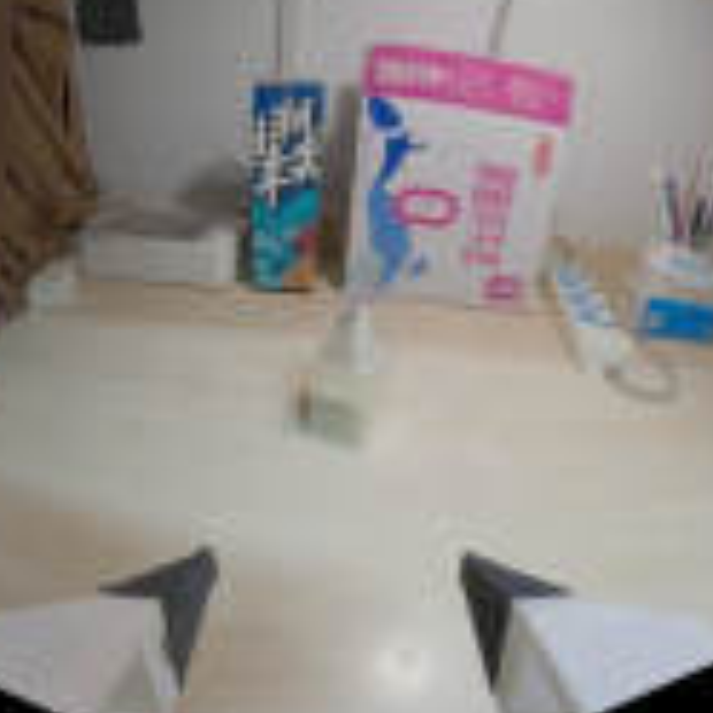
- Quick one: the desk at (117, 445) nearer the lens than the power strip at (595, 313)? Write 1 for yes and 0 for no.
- 1
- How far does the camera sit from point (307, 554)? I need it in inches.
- About 11.6 in.
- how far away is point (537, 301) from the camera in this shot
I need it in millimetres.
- About 609 mm.
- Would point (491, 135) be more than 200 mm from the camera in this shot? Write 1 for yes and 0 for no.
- 1
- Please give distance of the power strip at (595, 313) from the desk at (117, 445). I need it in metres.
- About 0.505 m.
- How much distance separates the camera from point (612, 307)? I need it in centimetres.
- About 60.8 cm.
